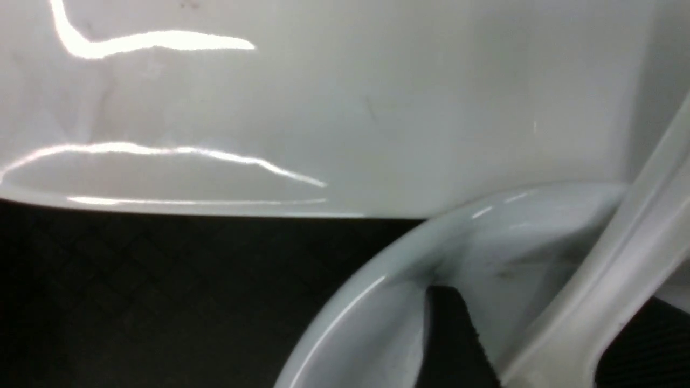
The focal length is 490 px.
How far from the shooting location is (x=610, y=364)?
0.371 ft

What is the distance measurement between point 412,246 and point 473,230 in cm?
1.4

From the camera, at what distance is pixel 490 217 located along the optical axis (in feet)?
0.355

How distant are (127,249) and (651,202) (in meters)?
0.132

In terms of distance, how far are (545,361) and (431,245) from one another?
40mm

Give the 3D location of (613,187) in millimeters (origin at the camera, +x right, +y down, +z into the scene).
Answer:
(57, -3, 105)

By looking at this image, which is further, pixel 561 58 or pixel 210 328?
pixel 210 328

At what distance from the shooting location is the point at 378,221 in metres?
0.129

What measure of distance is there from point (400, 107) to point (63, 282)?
0.369 feet

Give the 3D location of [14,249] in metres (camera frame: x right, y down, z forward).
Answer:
(-0.096, 0.014, 0.142)

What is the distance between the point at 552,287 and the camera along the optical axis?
11.9 centimetres

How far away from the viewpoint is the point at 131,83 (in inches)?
4.59

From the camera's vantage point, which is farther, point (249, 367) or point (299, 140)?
point (249, 367)

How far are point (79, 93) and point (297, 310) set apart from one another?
8.0cm

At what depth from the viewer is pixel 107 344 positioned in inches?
6.17

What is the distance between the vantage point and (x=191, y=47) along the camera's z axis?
0.112 m

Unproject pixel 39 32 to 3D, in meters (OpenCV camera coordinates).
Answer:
(-0.071, -0.039, 0.112)

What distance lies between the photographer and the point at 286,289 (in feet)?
0.456

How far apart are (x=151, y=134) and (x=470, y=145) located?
0.257ft

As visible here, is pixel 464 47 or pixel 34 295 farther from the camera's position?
pixel 34 295

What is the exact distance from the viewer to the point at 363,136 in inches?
4.61
